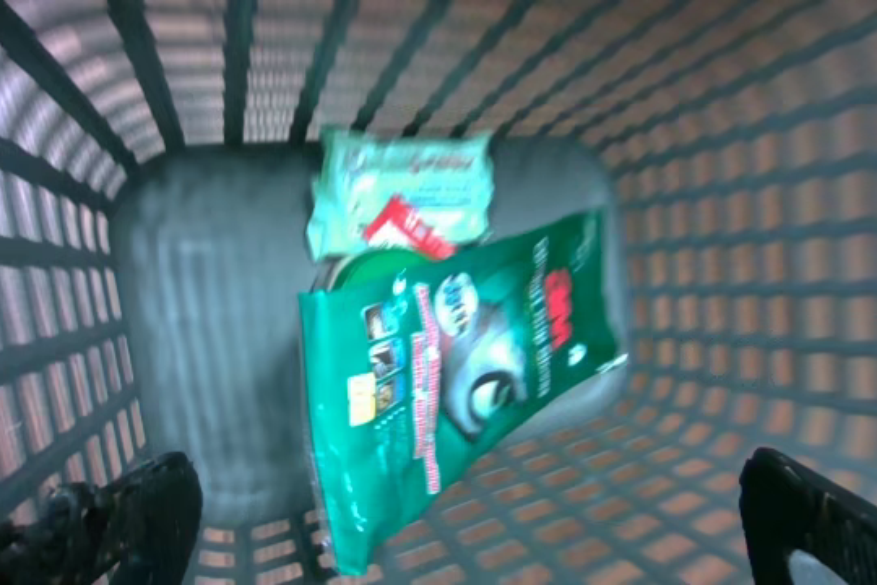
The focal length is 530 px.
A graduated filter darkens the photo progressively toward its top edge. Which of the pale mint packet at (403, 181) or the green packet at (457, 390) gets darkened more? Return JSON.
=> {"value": "the pale mint packet"}
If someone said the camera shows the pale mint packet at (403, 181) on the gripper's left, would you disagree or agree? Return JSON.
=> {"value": "agree"}
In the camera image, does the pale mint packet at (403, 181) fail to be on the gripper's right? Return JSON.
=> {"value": "yes"}
